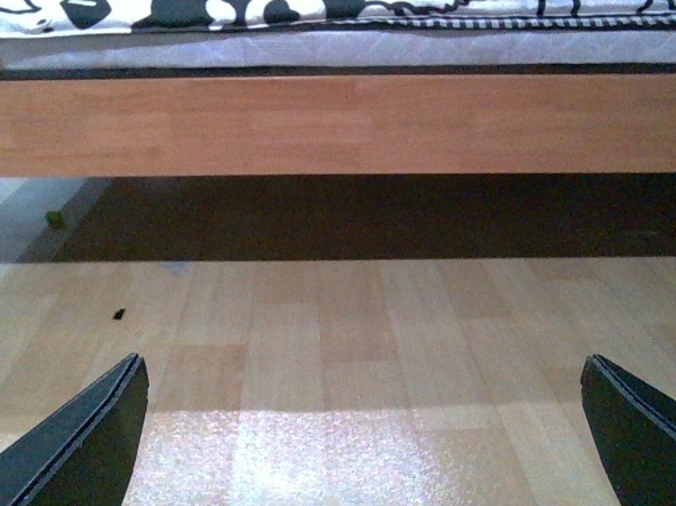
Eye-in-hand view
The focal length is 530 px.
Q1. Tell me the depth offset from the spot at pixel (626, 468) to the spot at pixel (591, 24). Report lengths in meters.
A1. about 0.779m

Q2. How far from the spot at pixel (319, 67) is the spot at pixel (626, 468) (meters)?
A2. about 0.846m

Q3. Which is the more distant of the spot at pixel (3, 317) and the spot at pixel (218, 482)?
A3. the spot at pixel (3, 317)

